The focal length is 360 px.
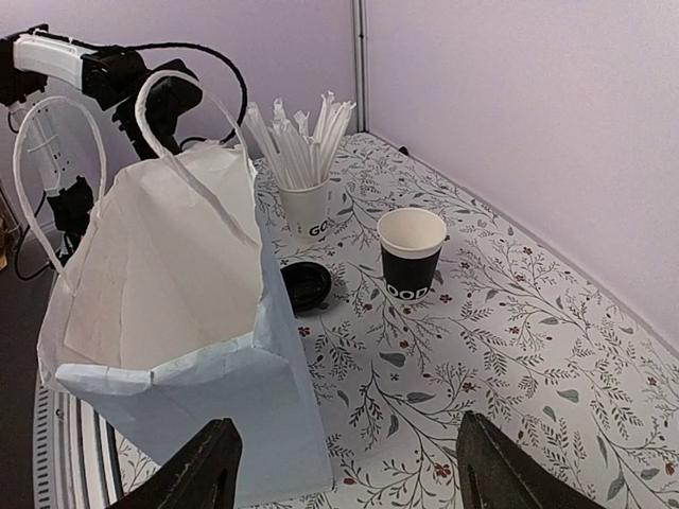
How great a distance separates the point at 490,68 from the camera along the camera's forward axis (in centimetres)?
56.2

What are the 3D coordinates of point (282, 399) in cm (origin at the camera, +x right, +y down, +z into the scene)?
(-2.7, 6.9, 16.0)

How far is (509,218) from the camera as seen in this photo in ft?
2.139

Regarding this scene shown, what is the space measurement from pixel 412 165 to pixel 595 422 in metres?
0.648

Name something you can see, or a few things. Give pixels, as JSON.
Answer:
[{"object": "bag", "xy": [180, 350]}]

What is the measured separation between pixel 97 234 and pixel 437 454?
1.196 ft

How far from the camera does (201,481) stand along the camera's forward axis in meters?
0.066

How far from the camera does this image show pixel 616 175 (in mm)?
417

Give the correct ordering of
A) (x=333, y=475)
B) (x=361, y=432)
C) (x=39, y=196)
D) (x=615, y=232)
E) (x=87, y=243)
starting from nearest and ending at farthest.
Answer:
(x=87, y=243) < (x=333, y=475) < (x=361, y=432) < (x=615, y=232) < (x=39, y=196)

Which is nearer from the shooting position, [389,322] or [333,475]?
[333,475]

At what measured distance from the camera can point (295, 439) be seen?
19.5 centimetres

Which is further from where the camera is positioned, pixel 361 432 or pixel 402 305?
pixel 402 305

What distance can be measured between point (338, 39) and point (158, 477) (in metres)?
1.016

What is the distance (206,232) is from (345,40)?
80.0 centimetres

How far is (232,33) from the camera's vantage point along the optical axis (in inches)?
28.63

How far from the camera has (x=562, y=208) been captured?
53.2cm

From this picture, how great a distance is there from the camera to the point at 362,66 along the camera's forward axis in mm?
918

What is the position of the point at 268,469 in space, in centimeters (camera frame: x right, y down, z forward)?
(-5.1, 15.2, 21.9)
